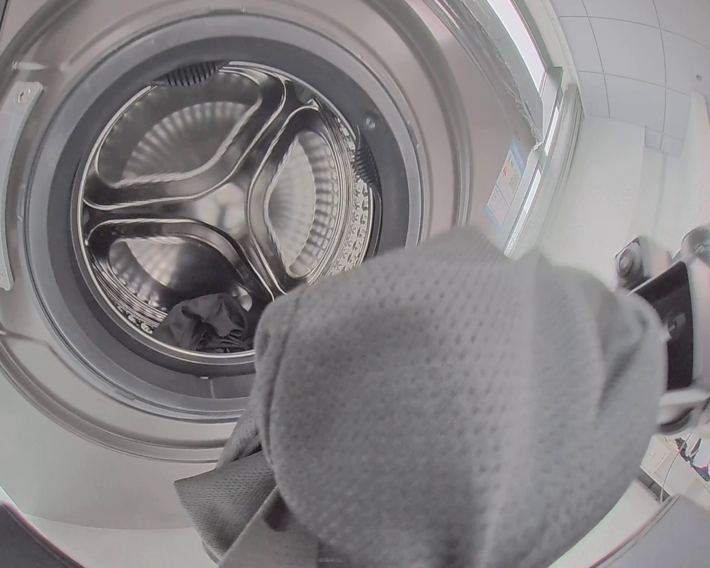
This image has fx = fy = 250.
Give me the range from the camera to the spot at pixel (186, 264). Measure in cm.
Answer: Approximately 38.2 cm.
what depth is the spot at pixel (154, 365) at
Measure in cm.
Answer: Estimated at 18.2 cm.
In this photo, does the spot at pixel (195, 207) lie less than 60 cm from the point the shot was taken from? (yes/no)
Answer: yes
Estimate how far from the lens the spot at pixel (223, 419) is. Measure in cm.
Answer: Looks like 20.0 cm.
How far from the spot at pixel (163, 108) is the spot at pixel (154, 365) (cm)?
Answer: Approximately 39.3 cm.
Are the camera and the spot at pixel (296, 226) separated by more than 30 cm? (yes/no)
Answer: yes
